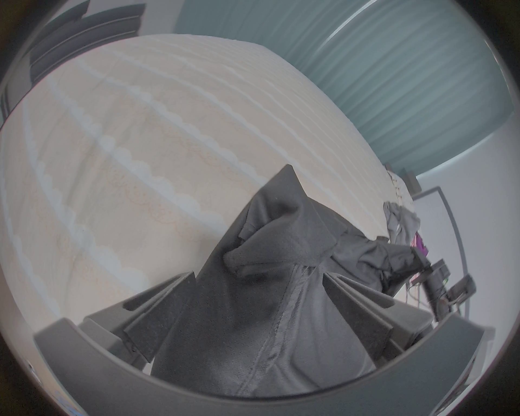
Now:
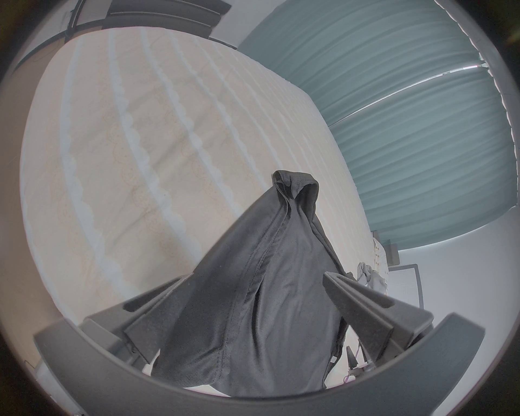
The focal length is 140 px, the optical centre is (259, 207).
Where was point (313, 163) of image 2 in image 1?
[290, 105]
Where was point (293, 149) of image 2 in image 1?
[256, 96]
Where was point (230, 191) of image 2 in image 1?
[167, 183]
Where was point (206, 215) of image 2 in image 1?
[140, 232]
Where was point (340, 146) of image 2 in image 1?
[320, 84]
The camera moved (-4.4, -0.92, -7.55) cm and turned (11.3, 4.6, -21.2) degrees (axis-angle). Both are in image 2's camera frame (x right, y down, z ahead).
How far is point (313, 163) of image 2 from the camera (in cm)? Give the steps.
Same point in image 1: (290, 105)
Lens distortion: too large to triangulate
Depth ≈ 42.5 cm
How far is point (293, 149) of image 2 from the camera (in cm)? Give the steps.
Same point in image 1: (256, 96)
Lens distortion: too large to triangulate
Depth ≈ 35.2 cm
